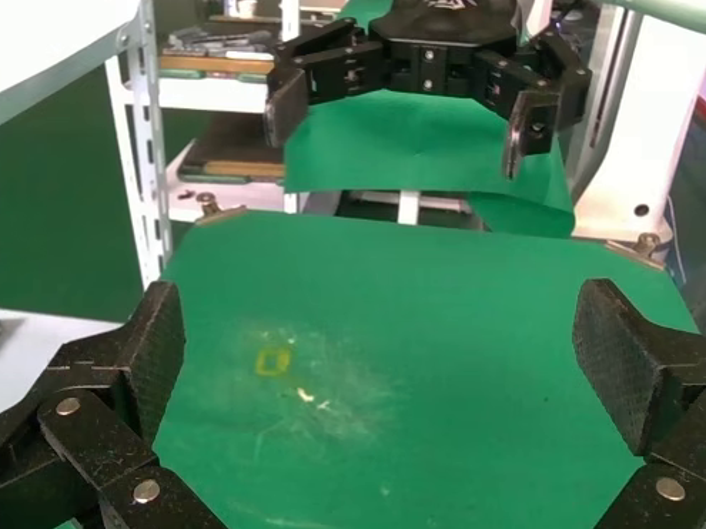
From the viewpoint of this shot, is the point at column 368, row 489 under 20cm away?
No.
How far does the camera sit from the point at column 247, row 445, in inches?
Roughly 19.4in.
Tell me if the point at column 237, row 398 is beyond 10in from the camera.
Yes.
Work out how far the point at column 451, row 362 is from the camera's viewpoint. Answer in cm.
Roughly 59.0cm.
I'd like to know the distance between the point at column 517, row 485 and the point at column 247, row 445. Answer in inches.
Roughly 8.4in.
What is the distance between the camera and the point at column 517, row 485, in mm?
Roughly 483mm.
